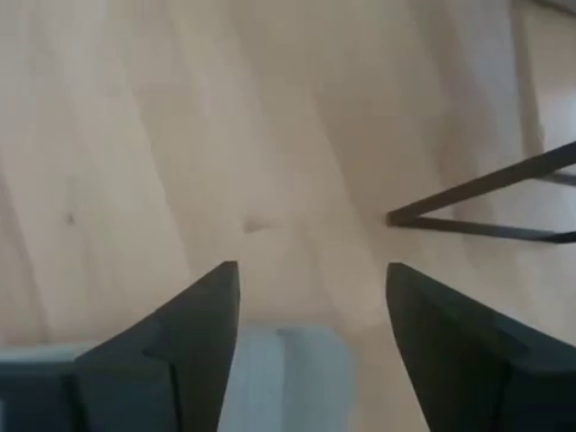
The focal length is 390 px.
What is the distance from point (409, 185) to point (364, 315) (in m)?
0.13

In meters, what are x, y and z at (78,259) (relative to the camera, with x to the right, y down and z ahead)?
(-0.140, 0.029, 0.255)

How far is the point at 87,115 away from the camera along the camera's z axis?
0.28 metres

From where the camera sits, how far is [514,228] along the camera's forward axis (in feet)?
1.25

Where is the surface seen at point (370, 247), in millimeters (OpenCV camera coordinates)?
(69, 27, 328)

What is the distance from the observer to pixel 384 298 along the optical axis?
0.32m

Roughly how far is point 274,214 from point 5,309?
188 mm

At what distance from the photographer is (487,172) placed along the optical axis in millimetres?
389

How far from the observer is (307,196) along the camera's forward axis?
319 mm

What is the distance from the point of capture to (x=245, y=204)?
0.986 ft

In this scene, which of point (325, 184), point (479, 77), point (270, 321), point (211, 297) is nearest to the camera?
point (211, 297)

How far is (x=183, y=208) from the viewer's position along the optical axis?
28.5 cm

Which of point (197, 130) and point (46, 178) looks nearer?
point (46, 178)

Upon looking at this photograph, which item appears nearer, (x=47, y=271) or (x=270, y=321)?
(x=47, y=271)

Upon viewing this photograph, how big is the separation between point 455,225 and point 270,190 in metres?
0.18

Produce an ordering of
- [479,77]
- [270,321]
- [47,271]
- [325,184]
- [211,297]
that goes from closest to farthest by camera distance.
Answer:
1. [211,297]
2. [47,271]
3. [270,321]
4. [325,184]
5. [479,77]

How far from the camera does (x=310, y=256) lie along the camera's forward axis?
0.31 metres

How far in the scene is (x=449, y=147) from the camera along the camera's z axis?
1.248 ft

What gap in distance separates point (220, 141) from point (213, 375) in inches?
10.16

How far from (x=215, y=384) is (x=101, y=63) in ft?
0.97

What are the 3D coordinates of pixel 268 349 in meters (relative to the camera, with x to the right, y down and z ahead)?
(-0.012, 0.079, 0.230)

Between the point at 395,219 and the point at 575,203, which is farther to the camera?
the point at 575,203

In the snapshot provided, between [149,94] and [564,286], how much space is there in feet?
1.40
